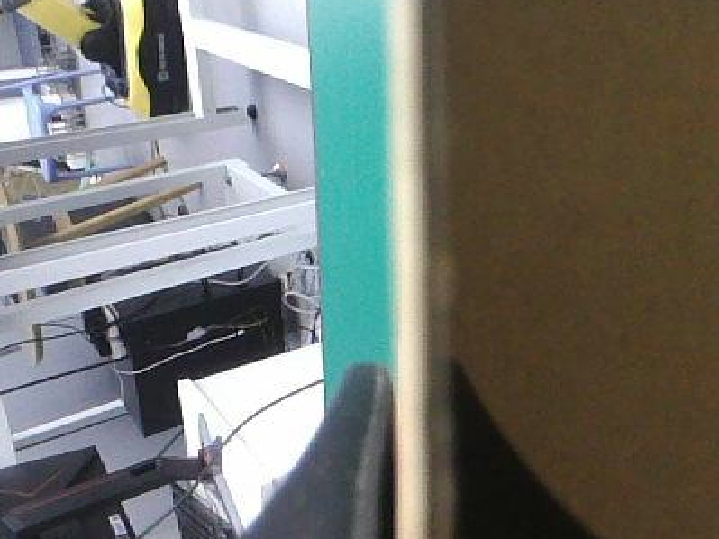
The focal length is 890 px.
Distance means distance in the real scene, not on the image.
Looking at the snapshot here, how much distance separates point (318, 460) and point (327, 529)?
13 mm

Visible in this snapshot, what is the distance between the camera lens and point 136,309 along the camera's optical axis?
2341 millimetres

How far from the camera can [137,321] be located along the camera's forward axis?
2.33m

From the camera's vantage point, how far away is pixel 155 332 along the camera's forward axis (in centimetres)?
237.3

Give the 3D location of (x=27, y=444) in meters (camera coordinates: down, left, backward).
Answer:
(0.452, 0.864, -2.435)

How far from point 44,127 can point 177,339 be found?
1432 mm

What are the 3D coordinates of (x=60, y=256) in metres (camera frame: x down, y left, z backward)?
(-0.025, 0.543, -1.657)

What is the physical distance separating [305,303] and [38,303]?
0.88 m

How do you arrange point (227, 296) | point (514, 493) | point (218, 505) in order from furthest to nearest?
point (227, 296) > point (218, 505) > point (514, 493)

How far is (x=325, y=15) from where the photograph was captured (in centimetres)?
50.1

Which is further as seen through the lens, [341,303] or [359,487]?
[341,303]

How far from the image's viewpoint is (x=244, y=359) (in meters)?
2.52

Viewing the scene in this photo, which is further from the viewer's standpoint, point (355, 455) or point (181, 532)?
point (181, 532)

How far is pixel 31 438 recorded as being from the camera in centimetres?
243.3

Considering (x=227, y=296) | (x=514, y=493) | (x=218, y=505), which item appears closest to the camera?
(x=514, y=493)

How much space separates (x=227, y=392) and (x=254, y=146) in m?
1.08

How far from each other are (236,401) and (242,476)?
205mm

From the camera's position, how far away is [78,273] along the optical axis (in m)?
1.69

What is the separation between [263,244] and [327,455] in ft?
6.58

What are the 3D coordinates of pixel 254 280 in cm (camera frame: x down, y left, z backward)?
(2.8, 28.7, -247.9)

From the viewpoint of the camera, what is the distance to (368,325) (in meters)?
0.55

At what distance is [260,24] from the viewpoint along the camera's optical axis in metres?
2.56

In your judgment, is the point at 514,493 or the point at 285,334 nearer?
the point at 514,493
